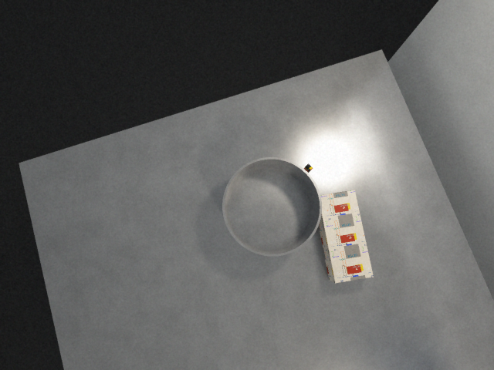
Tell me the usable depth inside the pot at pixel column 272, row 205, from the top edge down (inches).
3.4

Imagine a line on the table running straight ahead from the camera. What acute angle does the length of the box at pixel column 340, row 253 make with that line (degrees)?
9

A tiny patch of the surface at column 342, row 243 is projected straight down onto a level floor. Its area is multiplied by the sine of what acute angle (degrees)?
90

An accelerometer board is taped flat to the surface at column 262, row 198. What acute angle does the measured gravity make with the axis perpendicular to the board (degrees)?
0

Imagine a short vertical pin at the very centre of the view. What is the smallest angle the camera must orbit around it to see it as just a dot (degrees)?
9

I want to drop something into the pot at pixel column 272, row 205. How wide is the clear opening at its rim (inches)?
8.1

